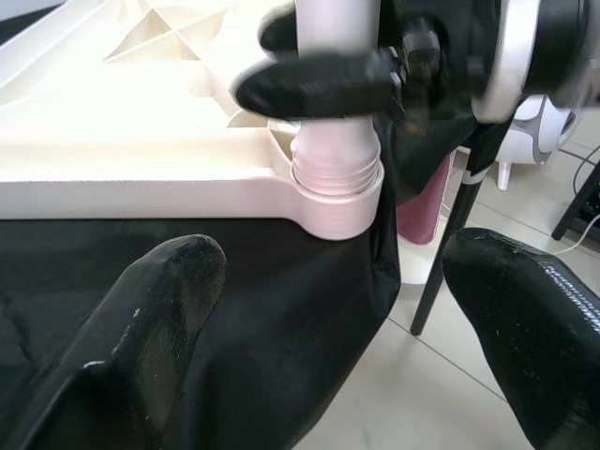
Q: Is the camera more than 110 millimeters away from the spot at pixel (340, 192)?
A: yes
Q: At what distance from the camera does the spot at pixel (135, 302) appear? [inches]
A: 2.5
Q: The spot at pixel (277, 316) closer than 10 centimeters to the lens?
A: no
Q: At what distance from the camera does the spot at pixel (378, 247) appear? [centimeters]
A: 21.8
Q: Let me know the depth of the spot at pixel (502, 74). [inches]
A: 4.6
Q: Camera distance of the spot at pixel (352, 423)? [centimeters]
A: 74.2
